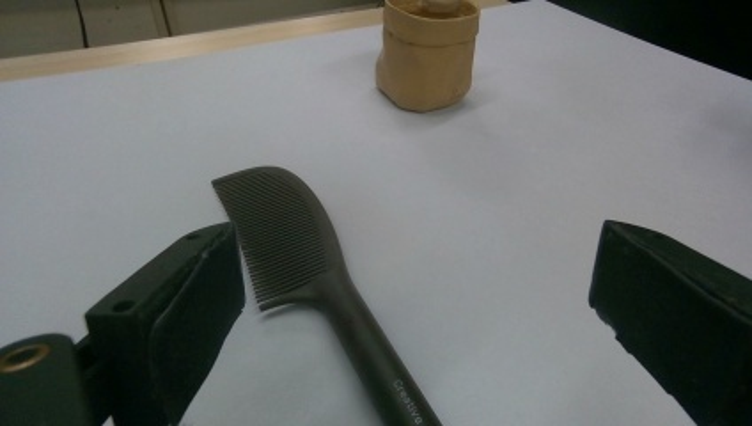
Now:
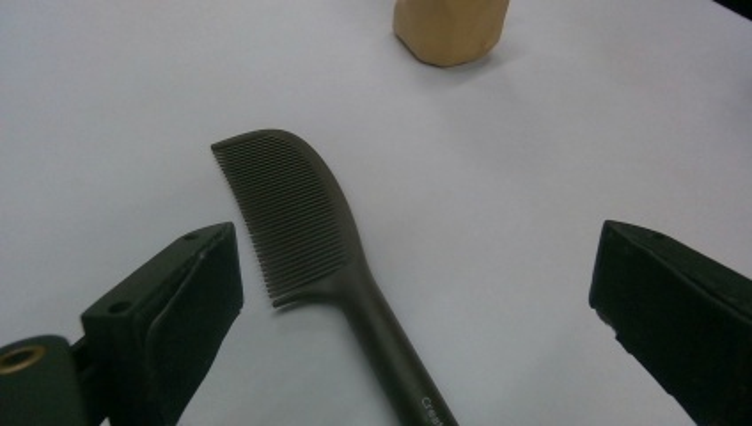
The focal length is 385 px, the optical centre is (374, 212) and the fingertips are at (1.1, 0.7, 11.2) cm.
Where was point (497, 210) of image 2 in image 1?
[473, 226]
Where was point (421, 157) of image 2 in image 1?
[401, 184]
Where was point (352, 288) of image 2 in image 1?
[333, 293]
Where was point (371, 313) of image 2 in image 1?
[351, 315]
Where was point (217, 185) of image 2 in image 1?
[215, 212]
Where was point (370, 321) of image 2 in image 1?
[351, 323]
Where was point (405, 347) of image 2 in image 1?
[382, 341]
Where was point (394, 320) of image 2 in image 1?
[373, 321]
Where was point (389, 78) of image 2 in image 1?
[372, 123]
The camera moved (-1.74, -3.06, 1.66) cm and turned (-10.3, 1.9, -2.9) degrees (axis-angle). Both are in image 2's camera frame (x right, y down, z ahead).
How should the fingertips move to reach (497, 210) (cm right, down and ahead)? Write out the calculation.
In image 1: (473, 226)
Lens distortion: small
With the camera's turn undone = (473, 226) rotated by (10.3, -1.9, 2.9) degrees = (461, 161)
Disparity in y = 161 - 210 = -49 px
Pixels from centre = 161 - 212 = -51 px
Depth = (focal length * move down - pixels from centre * move ahead) / disparity = (385 * (-3.06) - (-51) * 1.66) / (-49) = (-1178.1 - (-84.66)) / (-49) = -1093.44 / (-49) = 22.3 cm
Right of the camera = (x - centre x) * depth / focal length = (497 - 374) * 22.3 / 385 = 7.1 cm
Down from the camera = (y - centre y) * depth / focal length = (210 - 212) * 22.3 / 385 = -0.1 cm
Offset = (right, down, depth) - fingertips = (7.1, -0.1, 22.3) - (1.1, 0.7, 11.2) = (6.0, -0.8, 11.1) cm
Is that point where the fingertips would close? no
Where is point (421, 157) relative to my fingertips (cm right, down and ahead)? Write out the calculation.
In image 1: (401, 184)
Lens distortion: small
With the camera's turn undone = (401, 184) rotated by (10.3, -1.9, 2.9) degrees = (392, 114)
Disparity in y = 114 - 157 = -43 px
Pixels from centre = 114 - 212 = -98 px
Depth = (focal length * move down - pixels from centre * move ahead) / disparity = (385 * (-3.06) - (-98) * 1.66) / (-43) = (-1178.1 - (-162.68)) / (-43) = -1015.42 / (-43) = 23.6 cm
Right of the camera = (x - centre x) * depth / focal length = (421 - 374) * 23.6 / 385 = 2.9 cm
Down from the camera = (y - centre y) * depth / focal length = (157 - 212) * 23.6 / 385 = -3.4 cm
Offset = (right, down, depth) - fingertips = (2.9, -3.4, 23.6) - (1.1, 0.7, 11.2) = (1.8, -4.1, 12.4) cm
Is that point where the fingertips would close? no
